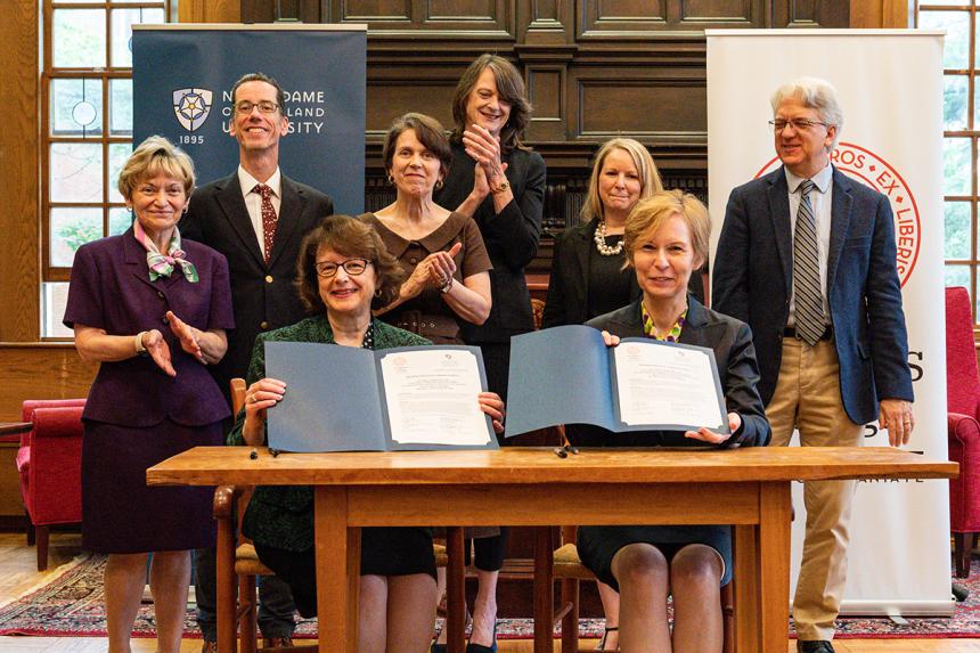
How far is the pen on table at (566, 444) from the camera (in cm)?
224.2
